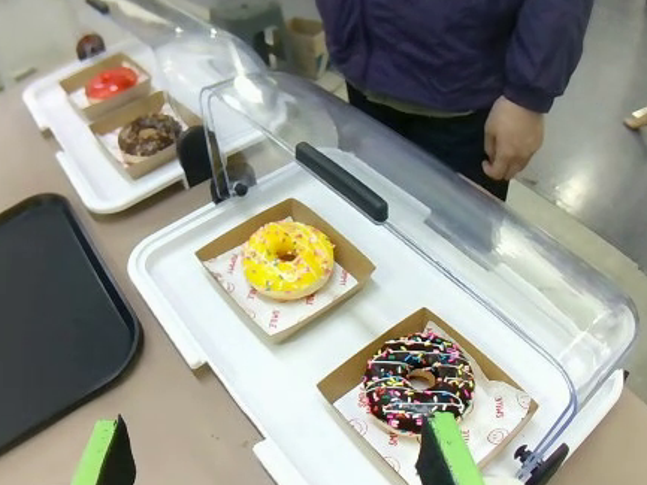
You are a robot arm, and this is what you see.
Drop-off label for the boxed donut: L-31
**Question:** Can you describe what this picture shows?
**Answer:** Iced donuts in small cardboard boxes sit on white trays with clear covers, next to a black tray, while a person in a dark purple-blue top stands behind the table.

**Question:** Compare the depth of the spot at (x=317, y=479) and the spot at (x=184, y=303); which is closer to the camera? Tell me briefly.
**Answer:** Should be the spot at (x=317, y=479).

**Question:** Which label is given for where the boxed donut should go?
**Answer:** The boxed donut should go to L-31.

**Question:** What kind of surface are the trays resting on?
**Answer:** A plain brownish-beige tabletop

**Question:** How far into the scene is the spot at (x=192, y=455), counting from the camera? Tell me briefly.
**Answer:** Close to 0.43 meters.

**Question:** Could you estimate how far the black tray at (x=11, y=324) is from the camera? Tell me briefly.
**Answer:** The black tray at (x=11, y=324) sits about 0.54 meters away.

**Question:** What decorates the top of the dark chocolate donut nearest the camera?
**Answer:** It has thin white icing lines and lots of colorful sprinkles.

